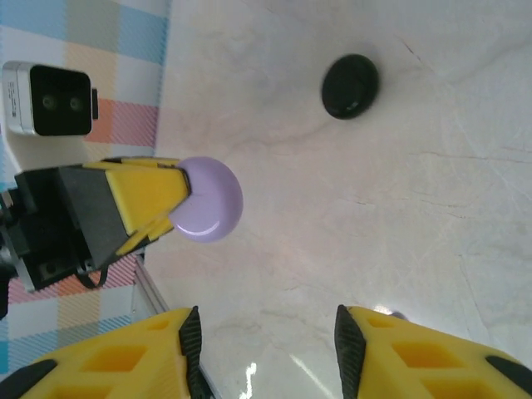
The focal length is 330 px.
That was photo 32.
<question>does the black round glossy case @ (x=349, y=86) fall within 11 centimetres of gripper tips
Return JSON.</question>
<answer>{"answer": false}</answer>
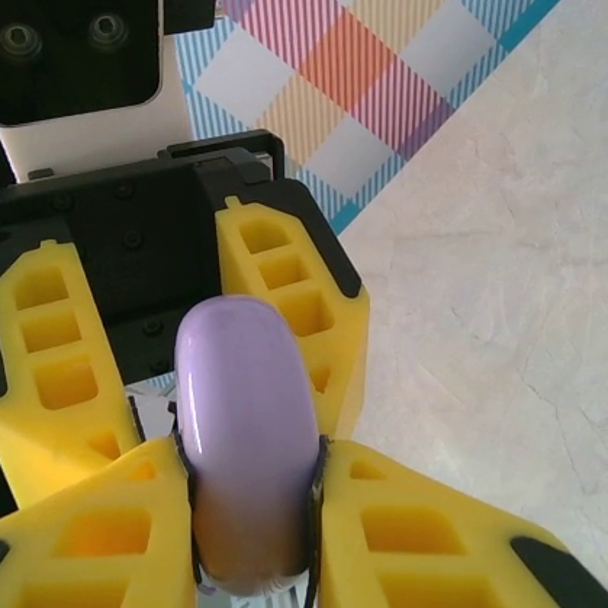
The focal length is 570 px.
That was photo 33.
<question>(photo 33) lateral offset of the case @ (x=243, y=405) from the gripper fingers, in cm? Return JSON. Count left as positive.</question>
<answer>{"left_cm": 0.2}</answer>
